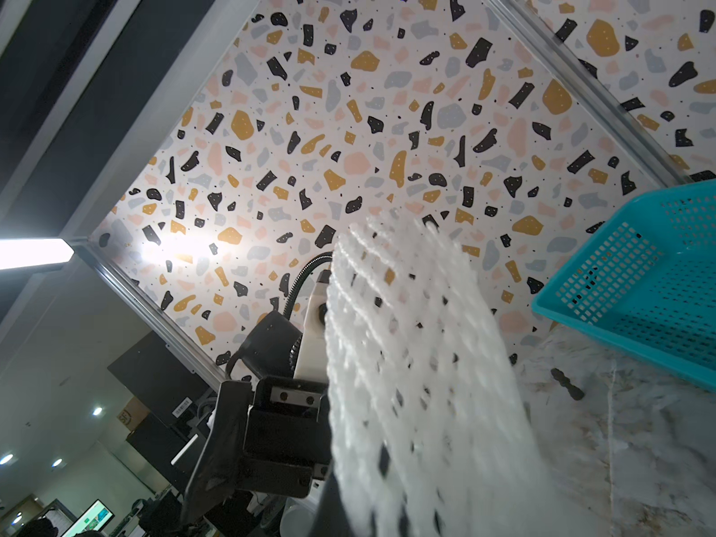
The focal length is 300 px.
Q: Could you estimate how far pixel x=296, y=70 is from the camera?
A: 0.696 m
Q: Need depth of pixel x=256, y=181 from the camera.
A: 0.737 m
Q: distance pixel x=649, y=489 and pixel x=256, y=181
A: 0.813 m
Q: Tell me the distance between pixel x=160, y=205 and pixel x=662, y=317.
A: 1.024 m
Q: Say whether pixel x=662, y=317 sits closer to the lens than pixel x=622, y=119 does.
A: yes
Q: Compare the depth of pixel x=649, y=489 and pixel x=160, y=205. Which is farther?
A: pixel x=160, y=205
